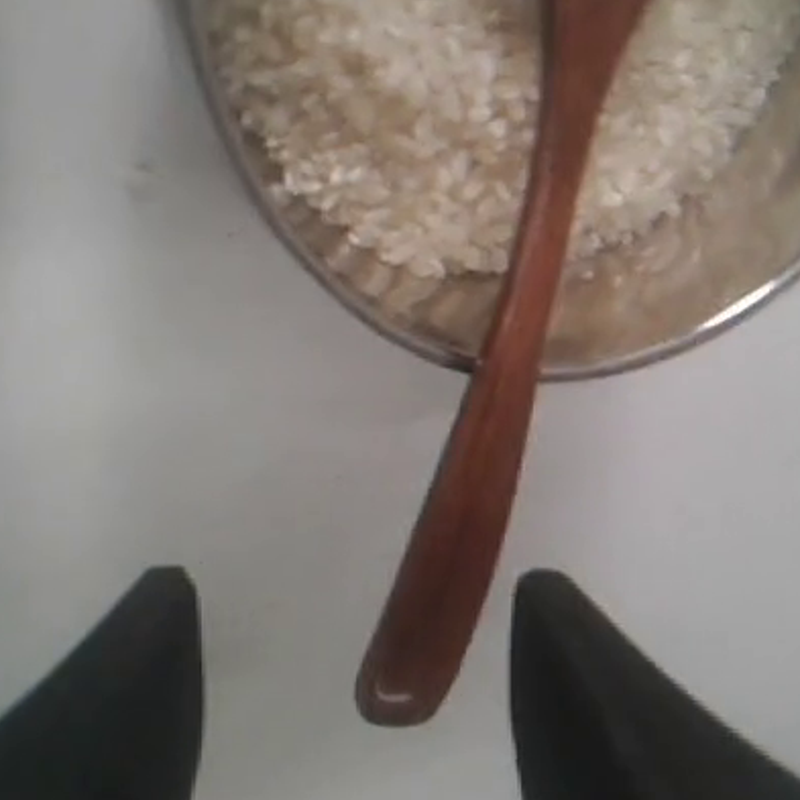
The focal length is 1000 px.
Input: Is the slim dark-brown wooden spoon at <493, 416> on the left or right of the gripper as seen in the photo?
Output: right
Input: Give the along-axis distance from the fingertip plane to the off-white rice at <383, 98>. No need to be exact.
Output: 6 cm
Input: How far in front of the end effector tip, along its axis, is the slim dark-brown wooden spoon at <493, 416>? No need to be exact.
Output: 4 cm
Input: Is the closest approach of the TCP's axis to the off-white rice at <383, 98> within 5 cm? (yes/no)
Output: no
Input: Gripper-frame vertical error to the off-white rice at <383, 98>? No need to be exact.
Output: up by 6 cm
